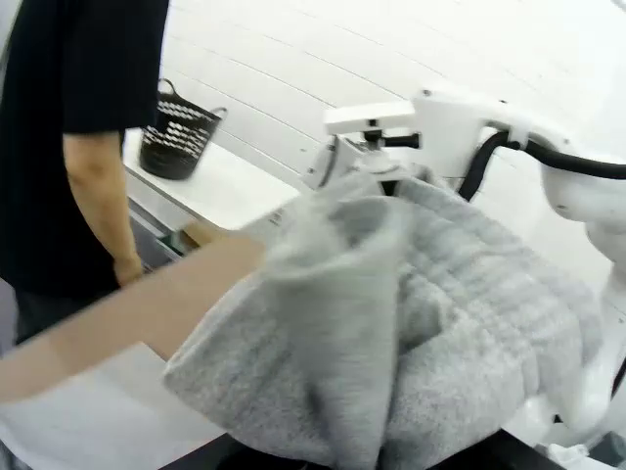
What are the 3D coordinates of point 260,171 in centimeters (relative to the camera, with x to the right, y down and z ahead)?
(-20.5, -26.8, 139.5)

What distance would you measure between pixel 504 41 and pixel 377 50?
27.13 inches

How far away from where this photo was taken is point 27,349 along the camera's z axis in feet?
1.123

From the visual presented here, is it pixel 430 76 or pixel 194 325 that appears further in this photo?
pixel 430 76

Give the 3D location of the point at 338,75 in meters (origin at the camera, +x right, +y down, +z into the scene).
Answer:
(0.140, -0.838, 1.692)

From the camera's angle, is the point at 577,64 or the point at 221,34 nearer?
the point at 577,64

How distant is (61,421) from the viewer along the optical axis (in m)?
0.297

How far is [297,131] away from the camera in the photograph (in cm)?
179.4

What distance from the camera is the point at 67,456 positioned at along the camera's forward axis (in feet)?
0.875

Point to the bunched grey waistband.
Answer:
[392, 322]

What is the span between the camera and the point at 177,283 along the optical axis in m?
0.608

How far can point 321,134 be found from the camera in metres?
1.770

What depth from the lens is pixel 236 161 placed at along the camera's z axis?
54.26 inches

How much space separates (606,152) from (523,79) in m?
0.627

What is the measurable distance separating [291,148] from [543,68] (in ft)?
4.706

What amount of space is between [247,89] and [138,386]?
1.737m

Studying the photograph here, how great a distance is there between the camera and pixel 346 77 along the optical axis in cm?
168.9

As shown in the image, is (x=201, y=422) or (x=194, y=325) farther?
(x=194, y=325)
